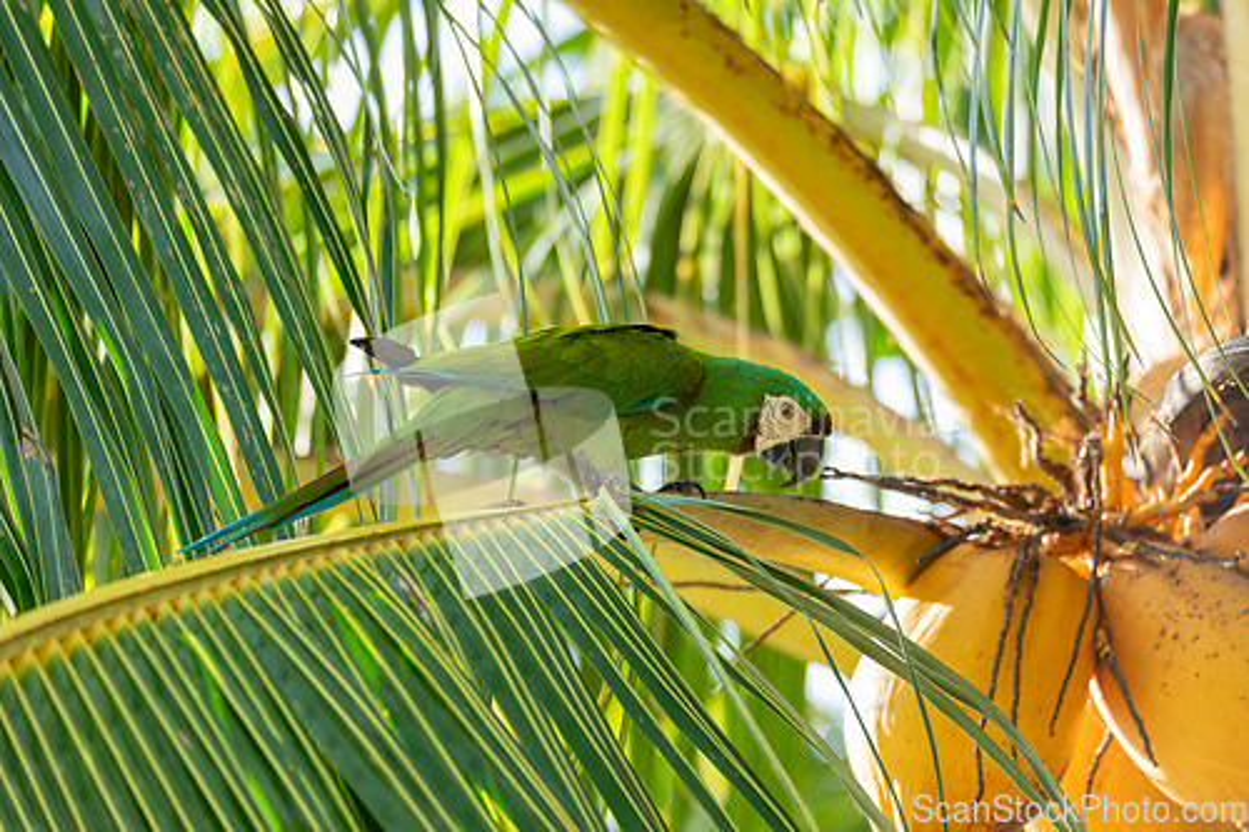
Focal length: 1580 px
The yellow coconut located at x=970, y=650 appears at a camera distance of 115 cm.
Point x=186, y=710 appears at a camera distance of 74 cm.
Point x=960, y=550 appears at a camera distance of 119 cm.
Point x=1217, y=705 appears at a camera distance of 109 cm.
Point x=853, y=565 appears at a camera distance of 118 cm.
